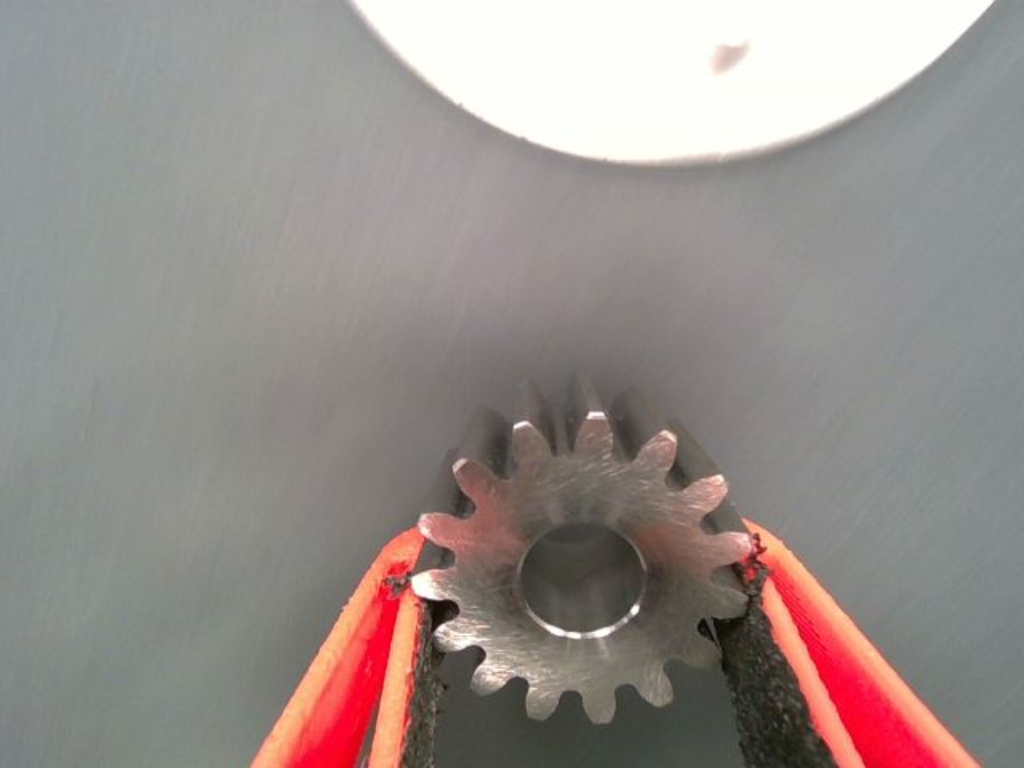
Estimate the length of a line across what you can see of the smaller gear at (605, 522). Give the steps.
Physical size ≈ 3.6 cm
Edges: (521, 677), (660, 423)
Size in the image = sqrt((660 - 521)^2 + (677 - 423)^2) = 290 px
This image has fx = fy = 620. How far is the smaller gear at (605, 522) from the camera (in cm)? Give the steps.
Distance from the camera = focal length * physical size / size in the image = 620 * 3.6 / 290 = 7.7 cm
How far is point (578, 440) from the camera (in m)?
0.07
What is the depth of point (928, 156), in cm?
11.9
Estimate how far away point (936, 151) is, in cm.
11.9
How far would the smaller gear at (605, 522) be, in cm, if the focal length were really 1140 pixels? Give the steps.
Distance from the camera = focal length * physical size / size in the image = 1140 * 3.6 / 290 = 14.2 cm
